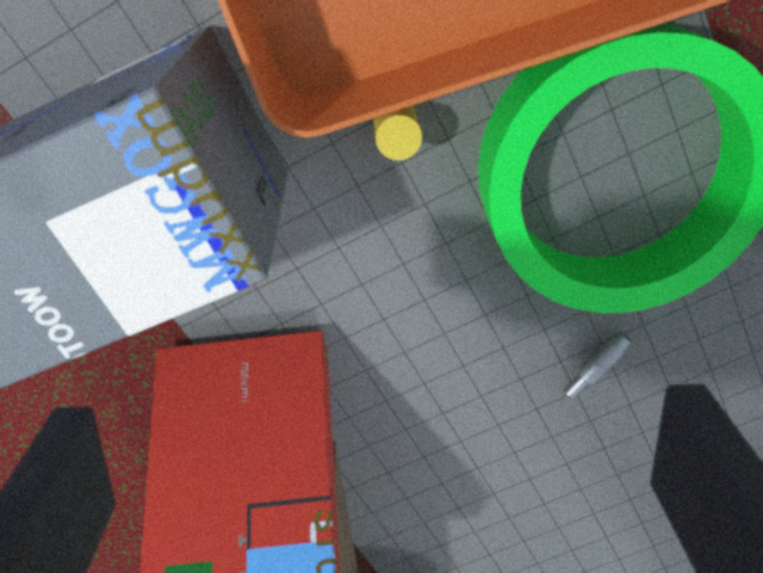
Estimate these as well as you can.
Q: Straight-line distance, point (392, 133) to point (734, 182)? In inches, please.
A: 4.7 in
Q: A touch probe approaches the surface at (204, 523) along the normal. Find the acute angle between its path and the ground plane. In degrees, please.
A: 30 deg
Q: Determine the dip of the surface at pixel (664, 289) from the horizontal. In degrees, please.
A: 0 deg
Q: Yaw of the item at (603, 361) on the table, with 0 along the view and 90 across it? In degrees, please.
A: 39 deg
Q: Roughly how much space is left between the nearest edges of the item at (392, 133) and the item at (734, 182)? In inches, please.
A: 1.0 in
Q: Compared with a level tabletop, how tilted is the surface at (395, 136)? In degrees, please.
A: 0 deg
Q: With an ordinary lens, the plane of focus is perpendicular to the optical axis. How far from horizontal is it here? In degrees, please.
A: 29 deg
